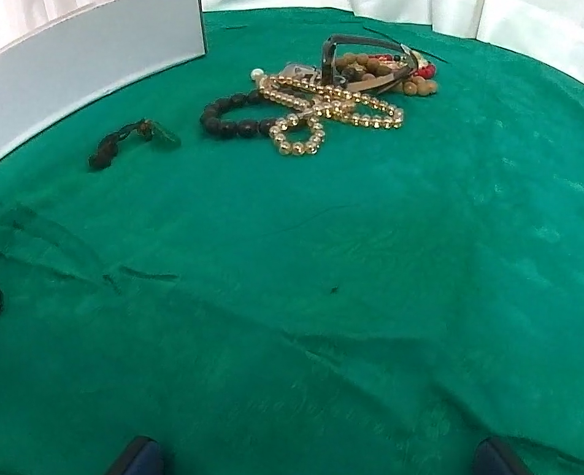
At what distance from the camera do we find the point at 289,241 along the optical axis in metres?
0.15

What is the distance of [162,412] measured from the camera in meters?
0.10

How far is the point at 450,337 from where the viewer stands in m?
0.12

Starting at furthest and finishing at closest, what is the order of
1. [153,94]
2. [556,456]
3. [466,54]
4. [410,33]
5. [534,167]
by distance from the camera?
[410,33] > [466,54] > [153,94] > [534,167] > [556,456]

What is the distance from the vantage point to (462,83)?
31.0 centimetres

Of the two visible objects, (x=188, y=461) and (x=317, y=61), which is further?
(x=317, y=61)

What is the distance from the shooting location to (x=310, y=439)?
9.5 cm

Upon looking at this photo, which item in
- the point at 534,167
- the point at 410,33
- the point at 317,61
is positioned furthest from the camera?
the point at 410,33

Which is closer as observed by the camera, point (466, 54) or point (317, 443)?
point (317, 443)

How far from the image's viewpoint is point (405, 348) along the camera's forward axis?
0.377ft

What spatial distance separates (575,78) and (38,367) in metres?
0.66

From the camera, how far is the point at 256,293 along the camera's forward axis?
13.5 cm

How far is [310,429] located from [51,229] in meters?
0.17

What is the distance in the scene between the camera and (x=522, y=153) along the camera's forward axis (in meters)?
0.21

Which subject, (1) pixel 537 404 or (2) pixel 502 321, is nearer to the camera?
(1) pixel 537 404

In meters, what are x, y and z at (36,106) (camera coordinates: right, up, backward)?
(-0.226, 0.131, -0.266)

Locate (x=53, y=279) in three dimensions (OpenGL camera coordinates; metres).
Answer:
(-0.110, -0.013, -0.148)

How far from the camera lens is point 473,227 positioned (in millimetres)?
158

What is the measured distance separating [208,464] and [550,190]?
22.2cm

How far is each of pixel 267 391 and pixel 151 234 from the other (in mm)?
93

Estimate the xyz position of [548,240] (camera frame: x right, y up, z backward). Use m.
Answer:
(0.123, 0.005, -0.153)

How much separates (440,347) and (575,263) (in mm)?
93

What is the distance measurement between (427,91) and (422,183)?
0.14 meters
